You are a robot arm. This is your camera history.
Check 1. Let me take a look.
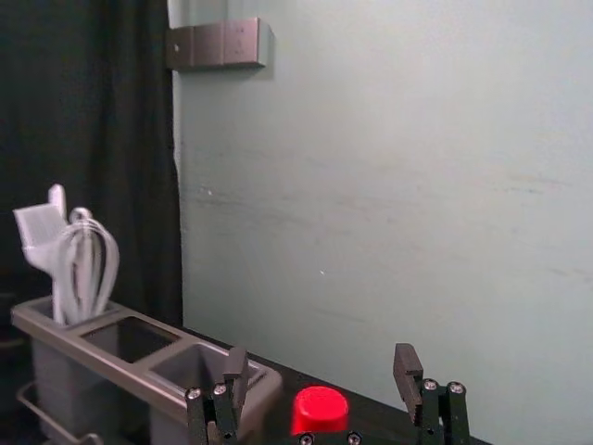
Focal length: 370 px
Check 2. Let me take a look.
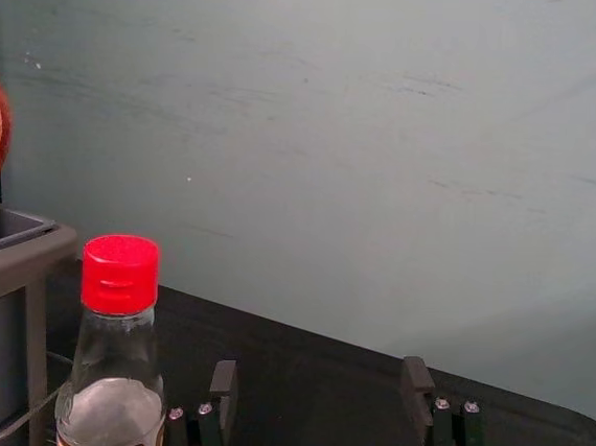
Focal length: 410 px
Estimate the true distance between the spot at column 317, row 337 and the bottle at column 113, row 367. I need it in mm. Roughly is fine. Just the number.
284
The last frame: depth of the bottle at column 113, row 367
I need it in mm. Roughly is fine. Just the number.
172
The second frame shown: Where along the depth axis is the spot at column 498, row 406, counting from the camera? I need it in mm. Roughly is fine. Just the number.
385
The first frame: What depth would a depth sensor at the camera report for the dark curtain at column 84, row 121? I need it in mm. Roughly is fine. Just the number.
797
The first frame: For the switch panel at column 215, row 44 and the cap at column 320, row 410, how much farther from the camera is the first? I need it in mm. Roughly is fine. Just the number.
594
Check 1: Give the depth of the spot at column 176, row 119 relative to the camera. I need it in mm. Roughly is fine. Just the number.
916
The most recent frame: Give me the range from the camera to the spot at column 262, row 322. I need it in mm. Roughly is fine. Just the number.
438
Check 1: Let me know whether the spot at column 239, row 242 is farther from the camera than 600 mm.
yes
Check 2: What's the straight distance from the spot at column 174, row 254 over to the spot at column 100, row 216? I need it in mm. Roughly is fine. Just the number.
169
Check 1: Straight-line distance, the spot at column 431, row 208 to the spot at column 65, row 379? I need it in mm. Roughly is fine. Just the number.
607
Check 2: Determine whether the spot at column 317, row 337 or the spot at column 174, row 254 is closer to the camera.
spot at column 317, row 337
